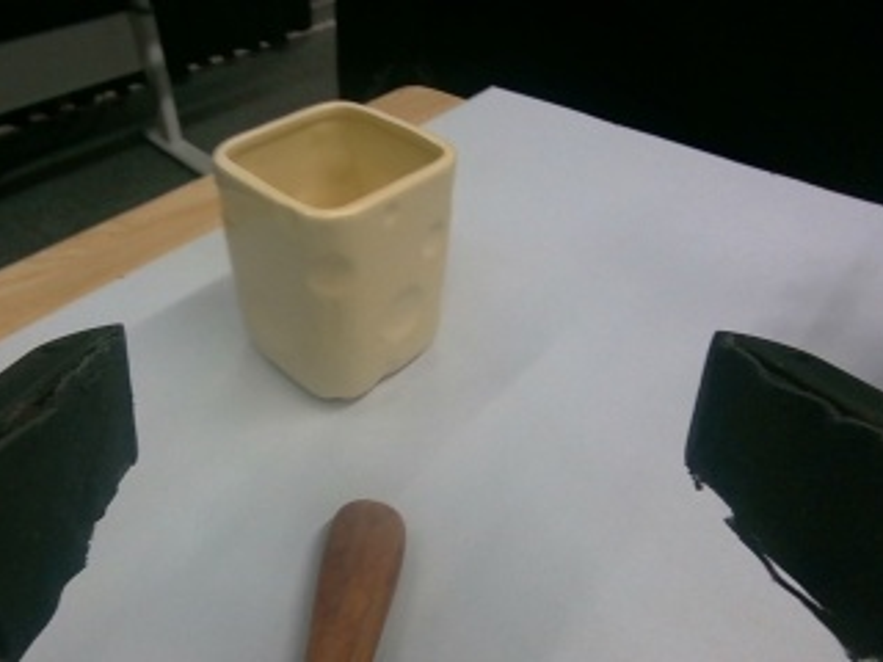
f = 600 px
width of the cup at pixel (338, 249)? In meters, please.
My estimate is 0.097 meters.
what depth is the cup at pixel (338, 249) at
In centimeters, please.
22.4 centimeters or so.
